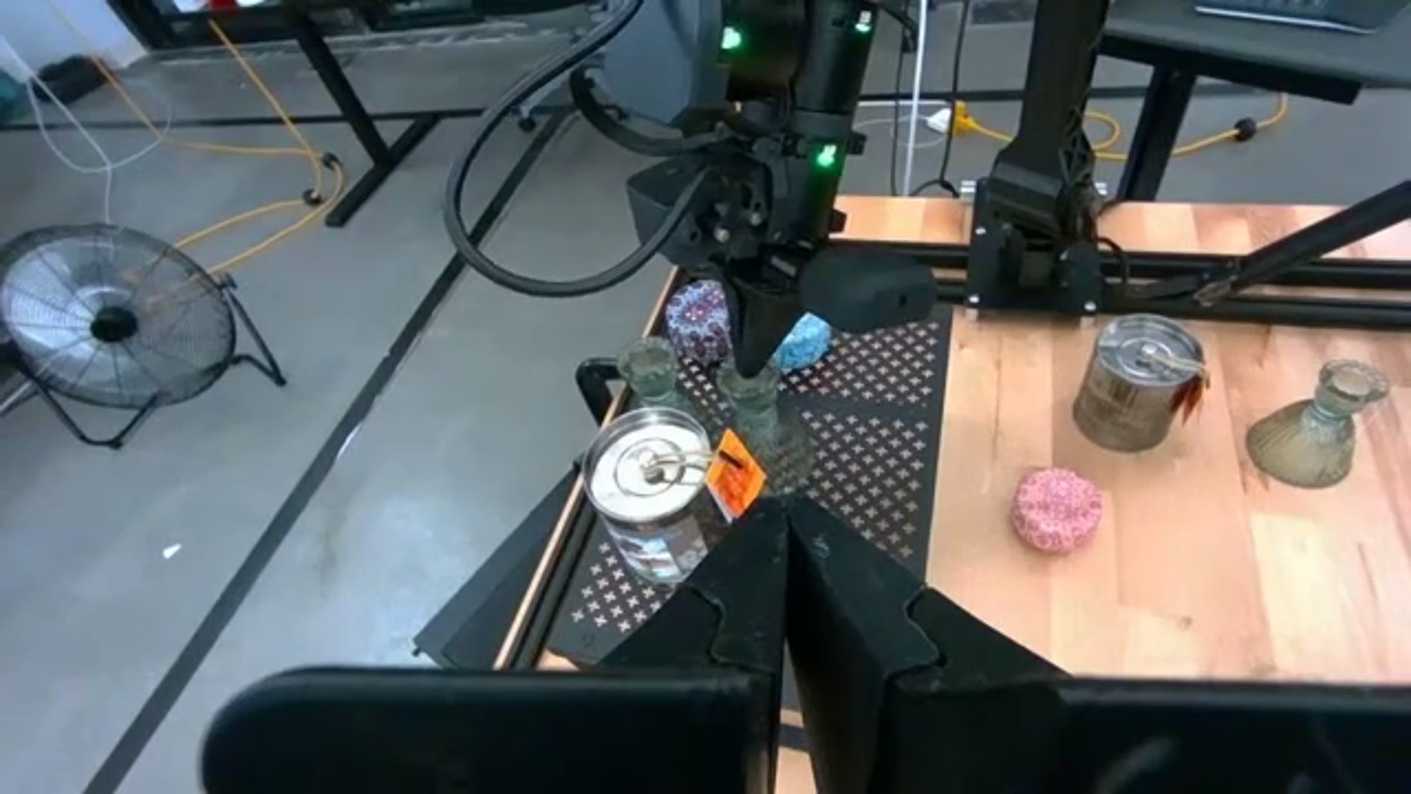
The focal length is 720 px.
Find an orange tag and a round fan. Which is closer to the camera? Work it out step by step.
Orange tag: at (737, 477), depth ≈ 41.2 cm
Round fan: at (115, 309), depth ≈ 191.8 cm
Comparison: 41.2 < 191.8
Answer: orange tag
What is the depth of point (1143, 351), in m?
0.558
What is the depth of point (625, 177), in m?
2.548
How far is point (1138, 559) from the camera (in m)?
0.545
